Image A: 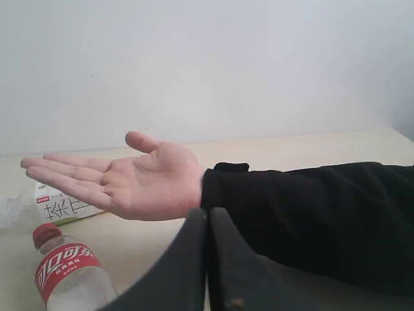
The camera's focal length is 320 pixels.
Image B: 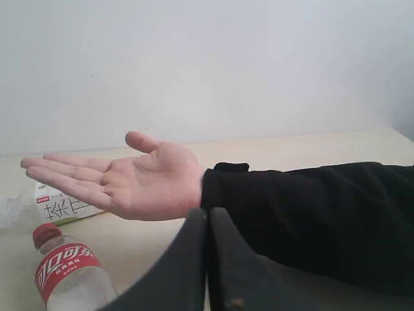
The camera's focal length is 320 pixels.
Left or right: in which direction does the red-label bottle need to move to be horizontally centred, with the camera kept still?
right
